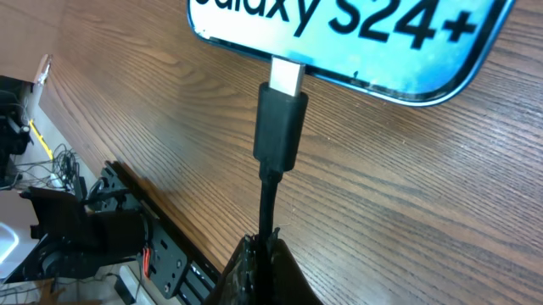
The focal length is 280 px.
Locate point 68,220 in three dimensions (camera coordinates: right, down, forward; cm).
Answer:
(-20.2, 7.0, 27.5)

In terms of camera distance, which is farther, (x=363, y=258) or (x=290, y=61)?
(x=363, y=258)

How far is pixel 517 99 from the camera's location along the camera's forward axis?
0.661 feet

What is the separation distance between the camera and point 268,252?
0.267 feet

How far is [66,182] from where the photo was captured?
2422mm

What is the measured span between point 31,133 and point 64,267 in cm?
376.6

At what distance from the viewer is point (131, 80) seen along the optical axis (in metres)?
0.47

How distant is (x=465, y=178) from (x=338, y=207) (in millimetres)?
106

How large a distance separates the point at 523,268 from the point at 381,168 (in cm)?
11.7

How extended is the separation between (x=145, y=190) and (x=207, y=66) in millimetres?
214

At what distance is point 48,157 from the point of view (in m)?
2.78

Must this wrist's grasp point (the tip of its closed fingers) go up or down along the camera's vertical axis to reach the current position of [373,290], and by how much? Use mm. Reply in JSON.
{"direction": "down", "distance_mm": 89}

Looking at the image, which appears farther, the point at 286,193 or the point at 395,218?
the point at 286,193

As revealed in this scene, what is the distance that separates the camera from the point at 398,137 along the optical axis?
242mm

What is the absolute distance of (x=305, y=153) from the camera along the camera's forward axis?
0.29 meters

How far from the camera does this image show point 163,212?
1.306 ft

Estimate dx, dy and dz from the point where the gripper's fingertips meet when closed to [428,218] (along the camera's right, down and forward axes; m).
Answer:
(0.132, 0.020, 0.130)

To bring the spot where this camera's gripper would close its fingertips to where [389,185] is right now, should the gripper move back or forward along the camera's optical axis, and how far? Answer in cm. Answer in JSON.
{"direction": "forward", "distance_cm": 14.8}

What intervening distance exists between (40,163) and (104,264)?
131.20 inches

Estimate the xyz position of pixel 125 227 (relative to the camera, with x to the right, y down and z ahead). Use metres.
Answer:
(-0.176, 0.094, 0.338)

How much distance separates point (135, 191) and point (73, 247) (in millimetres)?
150

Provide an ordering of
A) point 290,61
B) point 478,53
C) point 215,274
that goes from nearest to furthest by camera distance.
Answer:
point 478,53
point 290,61
point 215,274

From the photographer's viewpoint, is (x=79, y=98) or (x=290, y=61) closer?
(x=290, y=61)

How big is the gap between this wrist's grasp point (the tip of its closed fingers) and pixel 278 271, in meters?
0.03

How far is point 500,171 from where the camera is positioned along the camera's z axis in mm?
203

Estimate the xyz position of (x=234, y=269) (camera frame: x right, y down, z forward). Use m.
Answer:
(-0.009, 0.030, 0.069)

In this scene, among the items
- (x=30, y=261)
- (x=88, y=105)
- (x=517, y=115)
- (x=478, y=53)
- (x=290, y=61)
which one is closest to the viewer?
(x=478, y=53)
